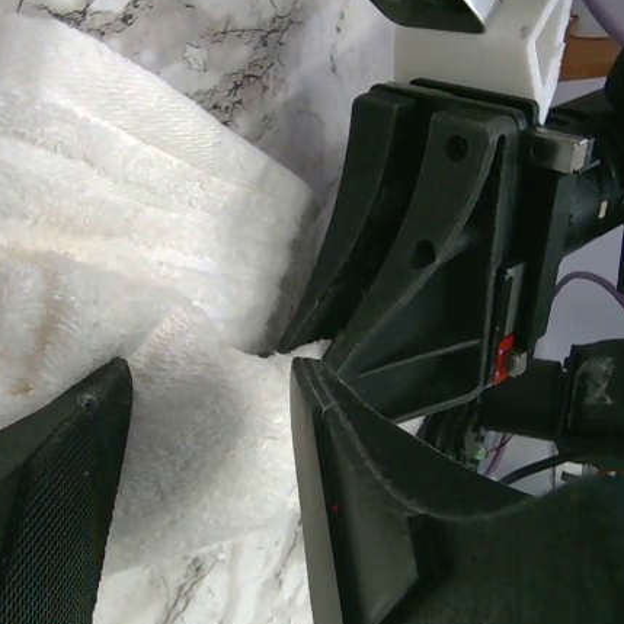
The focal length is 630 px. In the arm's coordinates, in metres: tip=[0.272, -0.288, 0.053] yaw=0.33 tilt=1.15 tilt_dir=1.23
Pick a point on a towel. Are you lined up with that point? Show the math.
Towel: at (111, 245)
Where the gripper would land if it went straight down: (169, 365)
Error right in the image ≈ -0.003 m
Error up in the image ≈ 0.029 m
Image right, in the arm's axes = (cos(yaw), sin(yaw)) = (cos(0.33), sin(0.33)) = (0.946, 0.324)
Image up, in the arm's axes = (-sin(yaw), cos(yaw)) = (-0.324, 0.946)
Move = error right × image right + error up × image up = -0.003 × (0.946, 0.324) + 0.029 × (-0.324, 0.946) = (-0.012, 0.026) m
Goal = tip + move = (0.272, -0.288) + (-0.012, 0.026) = (0.260, -0.262) m
Length of the move = √((-0.012)² + 0.026²) = 0.029 m
Lined up (within 0.02 m)? 0.029 ≥ 0.02, so no
